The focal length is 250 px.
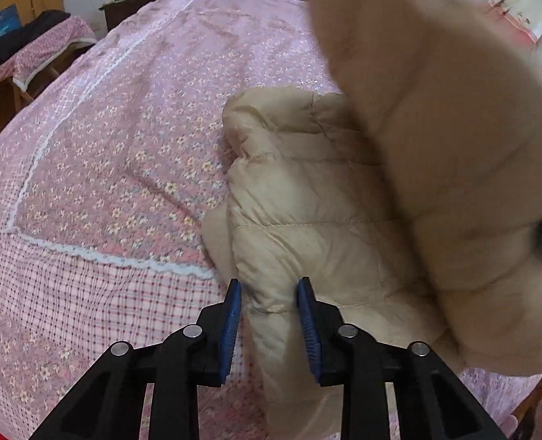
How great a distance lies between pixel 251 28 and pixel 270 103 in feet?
1.716

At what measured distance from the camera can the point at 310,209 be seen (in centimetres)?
15.9

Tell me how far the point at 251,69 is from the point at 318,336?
394mm

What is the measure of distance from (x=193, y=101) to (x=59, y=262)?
24.5 cm

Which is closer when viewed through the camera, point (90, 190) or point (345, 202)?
point (345, 202)

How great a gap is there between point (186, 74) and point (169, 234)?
0.282 meters

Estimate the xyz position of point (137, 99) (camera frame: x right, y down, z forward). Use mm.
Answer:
(-186, -172, 278)

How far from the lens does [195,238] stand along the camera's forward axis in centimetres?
18.8

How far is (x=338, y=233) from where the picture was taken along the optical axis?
15.7 centimetres

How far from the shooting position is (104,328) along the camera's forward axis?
0.138 metres

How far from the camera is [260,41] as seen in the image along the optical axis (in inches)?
16.97

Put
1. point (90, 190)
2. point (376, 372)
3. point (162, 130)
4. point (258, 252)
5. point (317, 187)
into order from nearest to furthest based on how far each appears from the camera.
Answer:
1. point (376, 372)
2. point (258, 252)
3. point (317, 187)
4. point (90, 190)
5. point (162, 130)

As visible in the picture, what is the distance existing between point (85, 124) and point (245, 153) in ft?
0.859

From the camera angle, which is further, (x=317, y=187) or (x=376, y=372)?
(x=317, y=187)

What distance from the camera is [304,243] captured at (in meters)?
0.146

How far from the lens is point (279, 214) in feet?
0.496

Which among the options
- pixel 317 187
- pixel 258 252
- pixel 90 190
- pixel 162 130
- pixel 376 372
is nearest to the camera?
pixel 376 372

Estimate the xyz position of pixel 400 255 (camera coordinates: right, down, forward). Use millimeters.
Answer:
(93, 24, 157)

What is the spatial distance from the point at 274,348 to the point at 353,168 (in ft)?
0.449

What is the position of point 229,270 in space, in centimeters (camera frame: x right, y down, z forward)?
(-2.9, 3.5, 16.5)

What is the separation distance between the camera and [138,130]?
0.777 feet

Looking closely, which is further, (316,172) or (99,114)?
(99,114)

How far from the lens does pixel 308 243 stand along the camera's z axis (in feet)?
0.484
